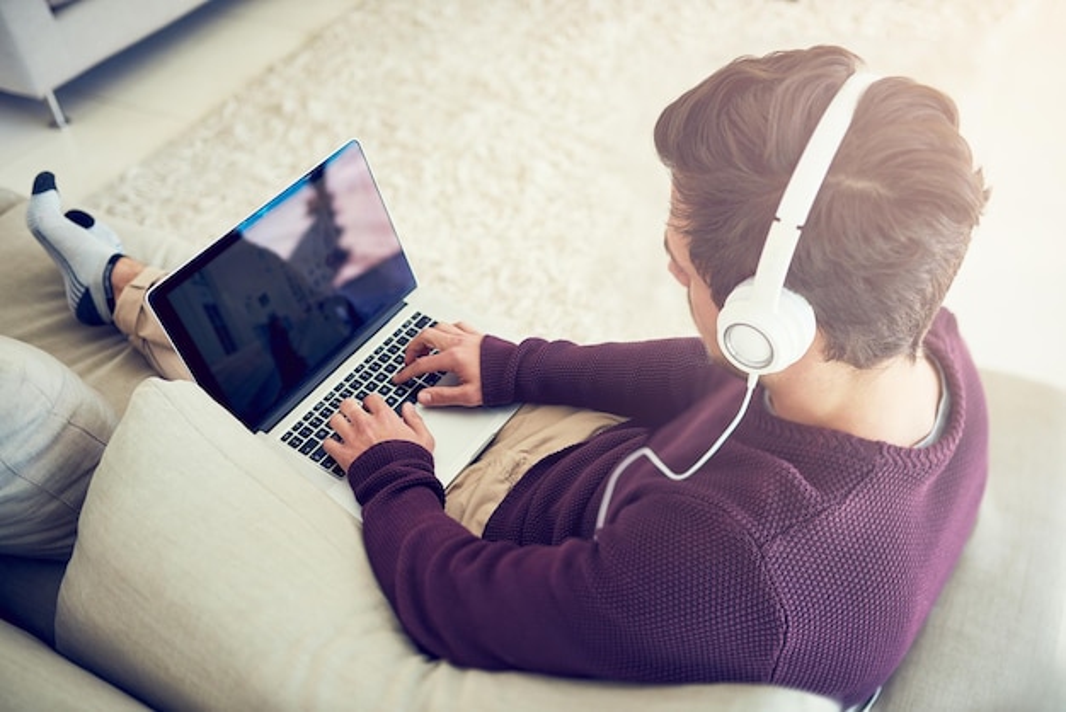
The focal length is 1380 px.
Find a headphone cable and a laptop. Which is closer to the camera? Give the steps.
Headphone cable: at (663, 465), depth ≈ 120.0 cm
Laptop: at (314, 321), depth ≈ 157.8 cm
Compare the depths: 120.0 < 157.8
Closer: headphone cable
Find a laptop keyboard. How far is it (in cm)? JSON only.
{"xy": [360, 390], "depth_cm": 159.1}
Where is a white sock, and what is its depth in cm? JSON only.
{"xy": [75, 251], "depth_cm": 169.3}
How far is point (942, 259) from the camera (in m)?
1.109
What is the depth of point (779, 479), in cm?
114.3
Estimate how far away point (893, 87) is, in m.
1.113
